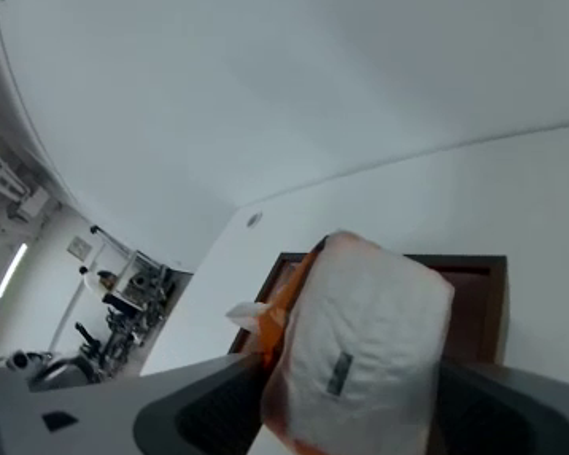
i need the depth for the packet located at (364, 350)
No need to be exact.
0.08 m
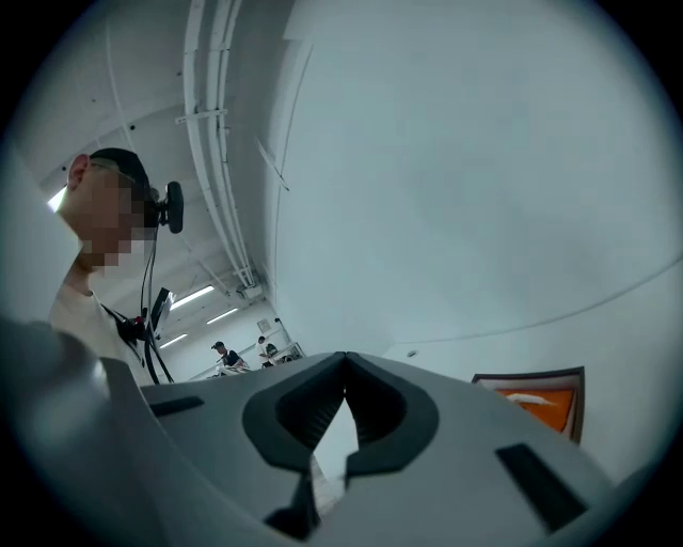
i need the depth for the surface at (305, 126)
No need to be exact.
0.69 m
